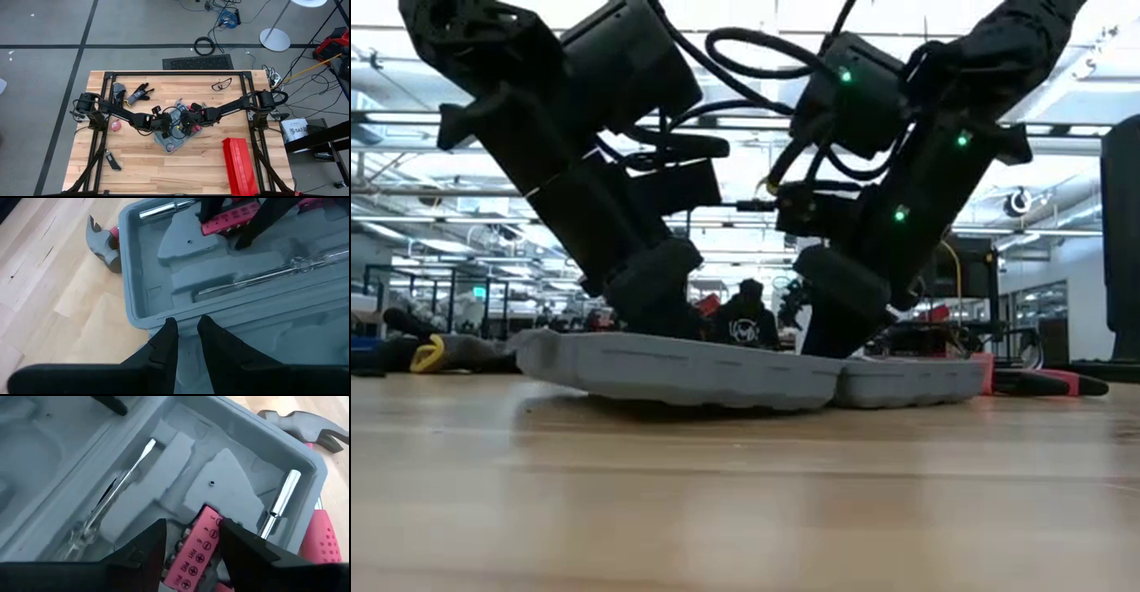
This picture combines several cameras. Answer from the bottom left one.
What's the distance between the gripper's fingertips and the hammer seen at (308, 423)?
Around 4.8 in to the hammer seen at (308, 423).
